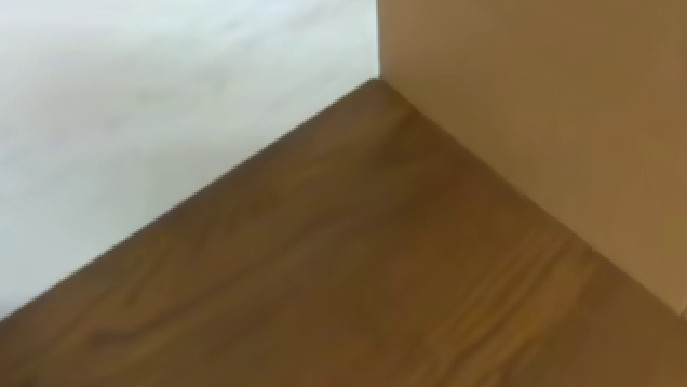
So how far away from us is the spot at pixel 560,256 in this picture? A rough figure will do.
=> 64 centimetres
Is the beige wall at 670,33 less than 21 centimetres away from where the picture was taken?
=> no
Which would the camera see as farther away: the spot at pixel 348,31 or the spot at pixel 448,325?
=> the spot at pixel 348,31
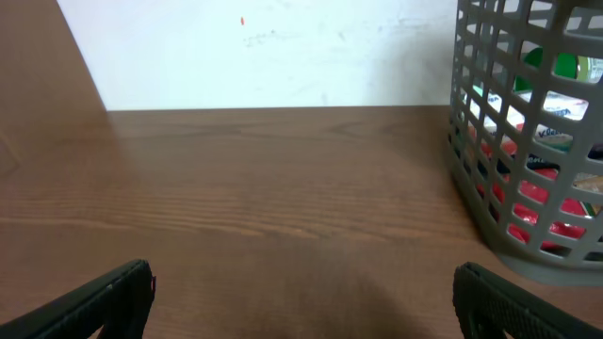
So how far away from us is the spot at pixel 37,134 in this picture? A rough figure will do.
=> 54 centimetres
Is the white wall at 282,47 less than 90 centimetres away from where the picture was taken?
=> yes
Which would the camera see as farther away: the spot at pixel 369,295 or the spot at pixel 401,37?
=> the spot at pixel 401,37
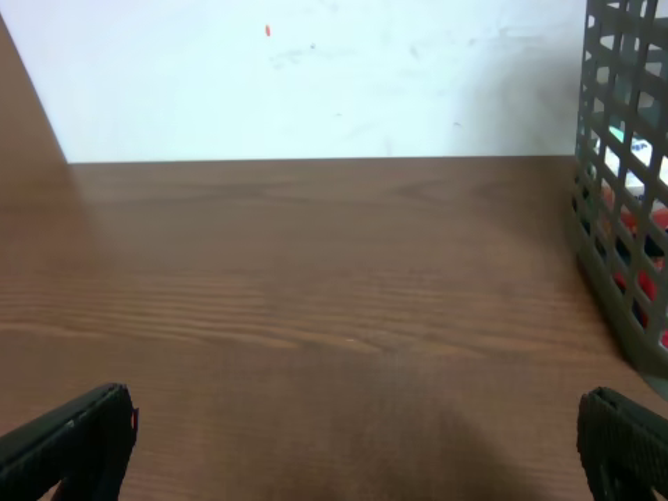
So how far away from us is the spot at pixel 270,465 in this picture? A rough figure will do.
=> 26 centimetres
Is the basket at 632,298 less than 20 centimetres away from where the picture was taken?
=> no
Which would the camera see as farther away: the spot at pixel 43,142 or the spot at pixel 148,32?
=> the spot at pixel 43,142
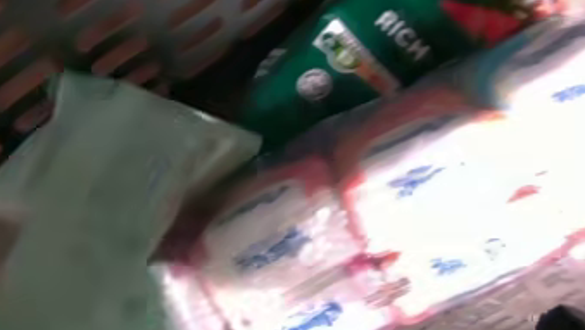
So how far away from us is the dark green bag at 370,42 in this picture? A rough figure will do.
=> 22 centimetres
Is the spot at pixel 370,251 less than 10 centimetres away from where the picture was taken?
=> no
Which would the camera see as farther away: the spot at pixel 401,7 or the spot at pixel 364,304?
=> the spot at pixel 401,7
